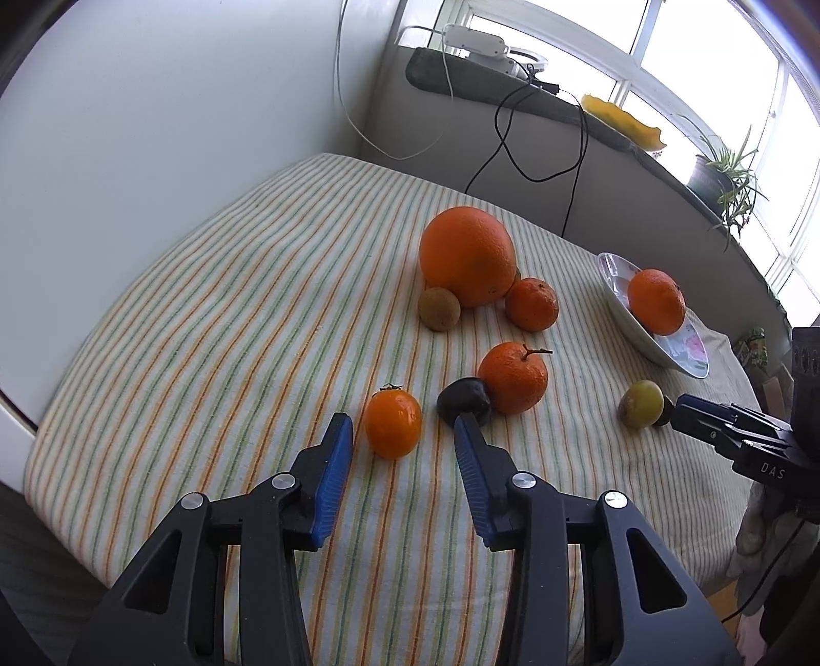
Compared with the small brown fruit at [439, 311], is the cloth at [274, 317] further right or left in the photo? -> Left.
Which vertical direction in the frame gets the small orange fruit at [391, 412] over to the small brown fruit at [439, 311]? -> Up.
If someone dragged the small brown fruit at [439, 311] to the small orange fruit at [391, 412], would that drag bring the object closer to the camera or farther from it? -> Closer.
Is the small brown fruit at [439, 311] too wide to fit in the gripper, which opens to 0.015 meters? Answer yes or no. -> Yes.
